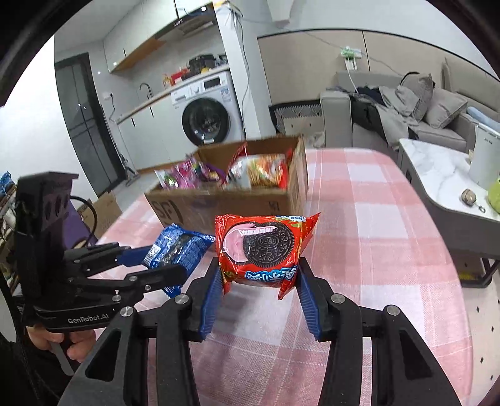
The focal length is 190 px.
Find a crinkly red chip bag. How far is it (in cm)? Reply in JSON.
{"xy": [259, 250], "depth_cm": 11.3}
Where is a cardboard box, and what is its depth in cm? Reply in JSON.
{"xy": [193, 209], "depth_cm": 24.0}
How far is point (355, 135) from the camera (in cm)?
119.4
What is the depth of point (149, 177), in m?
2.479
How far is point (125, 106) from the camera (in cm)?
217.5
